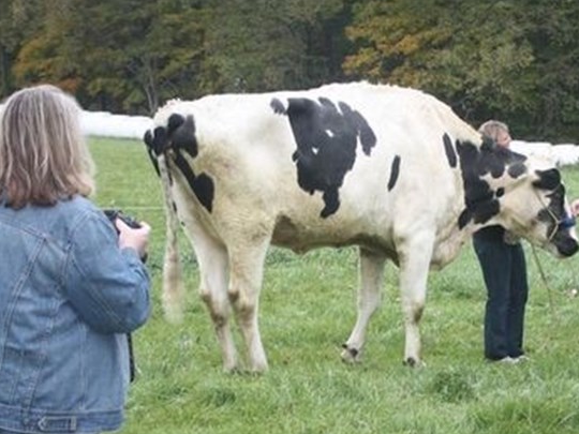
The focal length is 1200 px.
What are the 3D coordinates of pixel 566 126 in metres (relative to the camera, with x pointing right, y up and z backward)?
(11.55, 3.75, -49.23)

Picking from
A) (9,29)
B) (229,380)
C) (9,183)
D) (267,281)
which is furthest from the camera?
(9,29)

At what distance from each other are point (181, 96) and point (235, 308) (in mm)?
45682

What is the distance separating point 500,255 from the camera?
34.4 feet

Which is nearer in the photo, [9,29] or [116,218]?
[116,218]

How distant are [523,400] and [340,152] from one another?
3.05 metres

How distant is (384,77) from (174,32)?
10.4m

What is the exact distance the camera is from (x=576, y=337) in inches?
440

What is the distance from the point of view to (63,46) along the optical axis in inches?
2141

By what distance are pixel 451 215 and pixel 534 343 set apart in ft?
4.71

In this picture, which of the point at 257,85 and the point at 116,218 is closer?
the point at 116,218

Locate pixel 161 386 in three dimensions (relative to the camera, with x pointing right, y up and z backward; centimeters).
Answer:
(-88, -117, -842)

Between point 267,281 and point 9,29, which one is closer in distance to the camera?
point 267,281

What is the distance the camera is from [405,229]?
33.8ft

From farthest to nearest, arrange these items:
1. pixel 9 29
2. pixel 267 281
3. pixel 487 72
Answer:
pixel 9 29 > pixel 487 72 > pixel 267 281

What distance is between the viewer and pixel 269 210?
9.45 metres

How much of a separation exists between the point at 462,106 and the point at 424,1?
4.97 metres

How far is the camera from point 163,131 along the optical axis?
9.26 m

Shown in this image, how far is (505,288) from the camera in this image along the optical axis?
10.1 m

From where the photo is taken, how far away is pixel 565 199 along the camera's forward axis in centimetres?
1125

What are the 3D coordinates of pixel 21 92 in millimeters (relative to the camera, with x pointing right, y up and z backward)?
(-921, 430, -4200)

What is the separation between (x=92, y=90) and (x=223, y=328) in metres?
47.4

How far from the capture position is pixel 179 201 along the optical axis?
9.57m
